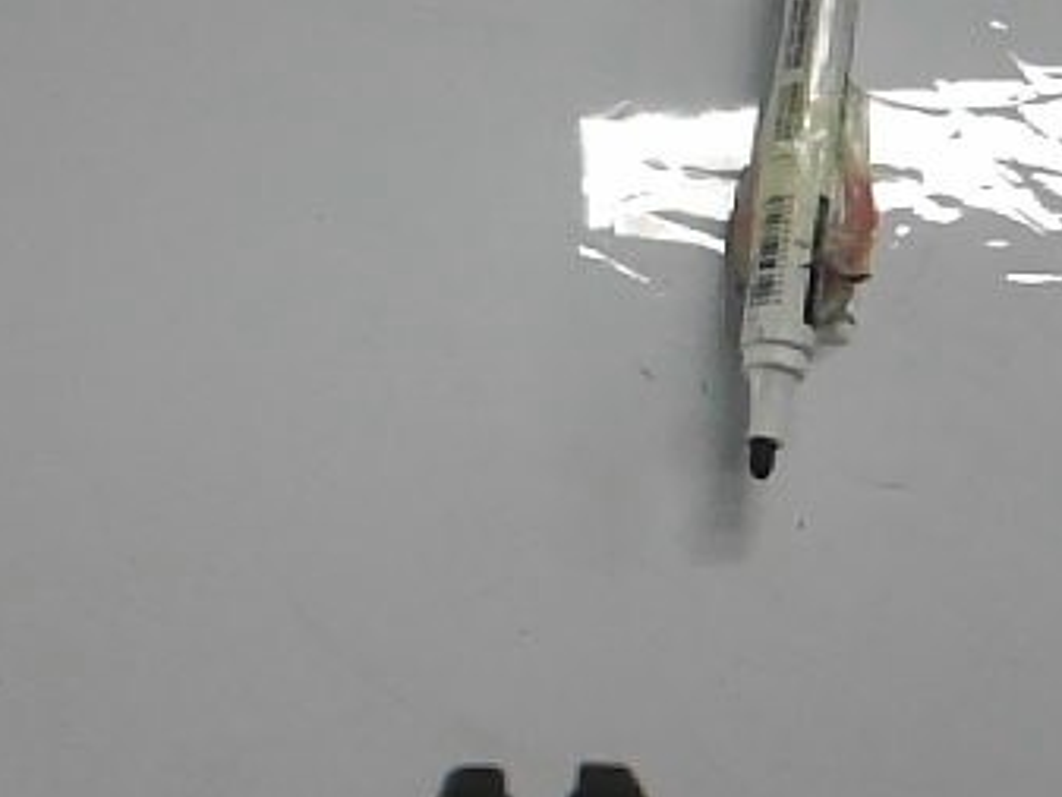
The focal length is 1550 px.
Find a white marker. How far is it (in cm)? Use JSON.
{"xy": [795, 177], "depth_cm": 30.9}
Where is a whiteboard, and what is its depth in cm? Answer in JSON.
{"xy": [137, 414], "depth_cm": 32.1}
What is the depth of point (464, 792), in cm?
10.5
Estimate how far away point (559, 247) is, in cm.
33.3
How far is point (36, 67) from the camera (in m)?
0.35
